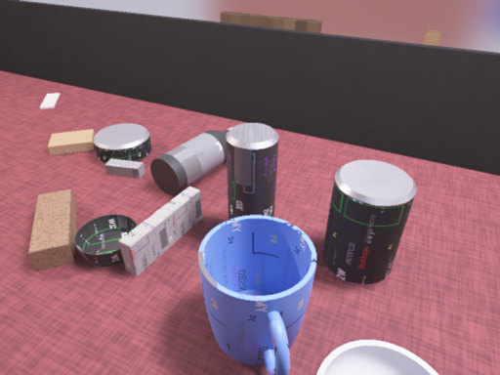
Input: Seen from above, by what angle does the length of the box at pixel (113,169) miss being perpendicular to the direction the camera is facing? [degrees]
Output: 12
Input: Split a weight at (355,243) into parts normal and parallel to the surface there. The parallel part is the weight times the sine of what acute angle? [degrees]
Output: 90
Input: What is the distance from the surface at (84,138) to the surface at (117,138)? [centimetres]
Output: 7.9
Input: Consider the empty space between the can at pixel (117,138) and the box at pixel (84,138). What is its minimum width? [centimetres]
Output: 1.2
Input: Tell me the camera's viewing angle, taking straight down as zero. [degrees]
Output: 55
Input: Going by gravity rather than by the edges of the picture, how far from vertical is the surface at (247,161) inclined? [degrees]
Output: 0
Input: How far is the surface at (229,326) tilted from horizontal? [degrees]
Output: 86
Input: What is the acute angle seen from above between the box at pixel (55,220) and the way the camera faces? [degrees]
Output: 21
